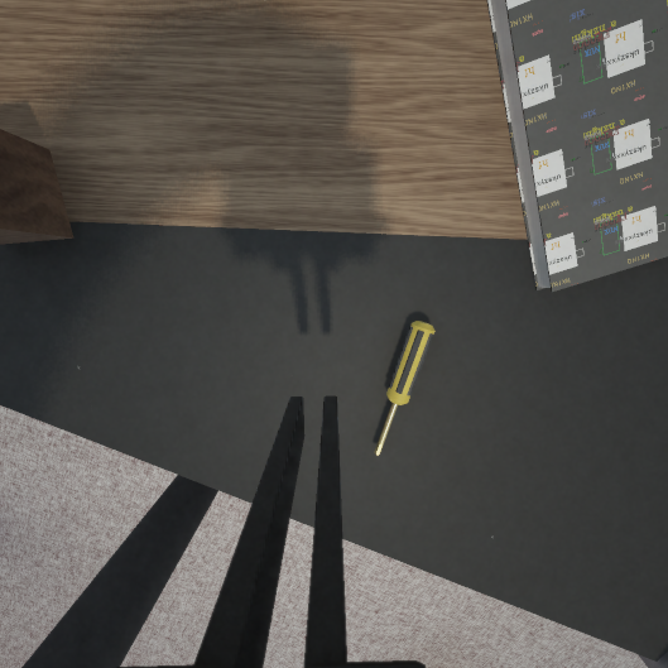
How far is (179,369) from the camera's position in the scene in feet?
0.71

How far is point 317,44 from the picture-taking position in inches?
6.47

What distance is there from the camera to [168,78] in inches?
6.72

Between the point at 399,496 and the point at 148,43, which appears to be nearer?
the point at 148,43

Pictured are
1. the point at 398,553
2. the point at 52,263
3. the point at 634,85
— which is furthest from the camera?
the point at 398,553

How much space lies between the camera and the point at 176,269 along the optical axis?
0.20m

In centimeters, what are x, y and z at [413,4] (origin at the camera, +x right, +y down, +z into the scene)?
(4.8, -19.7, 15.8)

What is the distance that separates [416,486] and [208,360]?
206 mm

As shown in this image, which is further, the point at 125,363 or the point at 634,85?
the point at 125,363

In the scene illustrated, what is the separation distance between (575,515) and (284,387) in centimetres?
28.0

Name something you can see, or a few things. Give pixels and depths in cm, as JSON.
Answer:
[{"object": "screwdriver", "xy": [407, 371], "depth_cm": 19.2}, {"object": "book", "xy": [596, 119], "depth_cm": 15.5}]

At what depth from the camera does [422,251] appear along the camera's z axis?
0.625 feet

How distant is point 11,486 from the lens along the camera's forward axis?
1.30 metres

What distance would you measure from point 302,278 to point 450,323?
4.56 inches

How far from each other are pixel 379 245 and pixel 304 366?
10.7 cm

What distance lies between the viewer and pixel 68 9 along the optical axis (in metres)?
0.16

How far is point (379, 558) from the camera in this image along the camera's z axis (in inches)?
52.78

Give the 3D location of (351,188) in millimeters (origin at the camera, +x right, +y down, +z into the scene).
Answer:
(12, -99, 182)
